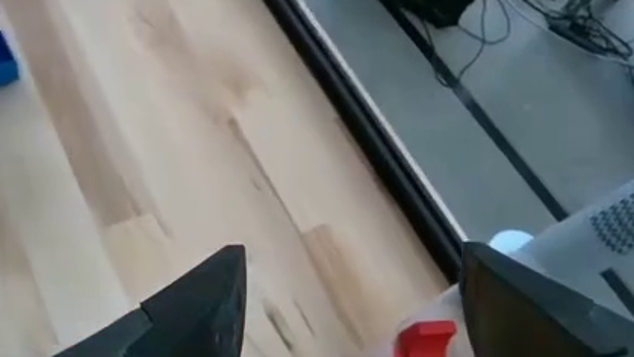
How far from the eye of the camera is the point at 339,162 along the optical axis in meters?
0.422

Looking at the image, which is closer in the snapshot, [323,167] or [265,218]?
[265,218]

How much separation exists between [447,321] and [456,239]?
0.084 meters

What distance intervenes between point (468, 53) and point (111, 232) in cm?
217.8

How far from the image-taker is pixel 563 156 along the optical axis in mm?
2111

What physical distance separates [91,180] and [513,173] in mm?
1842

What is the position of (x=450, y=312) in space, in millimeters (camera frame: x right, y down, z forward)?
(98, 99, 364)

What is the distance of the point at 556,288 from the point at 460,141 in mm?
1903

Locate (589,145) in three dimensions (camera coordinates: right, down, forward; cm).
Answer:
(121.1, -14.4, 222.3)

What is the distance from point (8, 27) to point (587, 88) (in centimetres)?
266.0

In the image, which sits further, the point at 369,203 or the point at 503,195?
the point at 503,195

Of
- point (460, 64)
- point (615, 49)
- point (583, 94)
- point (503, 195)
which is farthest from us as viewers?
point (615, 49)

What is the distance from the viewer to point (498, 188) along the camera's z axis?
185.0 centimetres

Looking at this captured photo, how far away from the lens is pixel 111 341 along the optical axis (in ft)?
0.213

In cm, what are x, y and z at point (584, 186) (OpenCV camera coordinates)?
(109.7, 3.5, 204.8)

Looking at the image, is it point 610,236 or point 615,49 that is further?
point 615,49

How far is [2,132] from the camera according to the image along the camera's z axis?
327mm

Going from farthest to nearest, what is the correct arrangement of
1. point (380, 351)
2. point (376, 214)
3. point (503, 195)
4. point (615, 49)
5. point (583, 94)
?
point (615, 49) > point (583, 94) > point (503, 195) > point (376, 214) > point (380, 351)

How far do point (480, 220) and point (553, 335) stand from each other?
5.742 feet

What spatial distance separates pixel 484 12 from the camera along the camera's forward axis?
249.1 centimetres

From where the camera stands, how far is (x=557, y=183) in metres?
1.995

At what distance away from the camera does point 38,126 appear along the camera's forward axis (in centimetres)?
33.8

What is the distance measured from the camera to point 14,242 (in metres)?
0.294
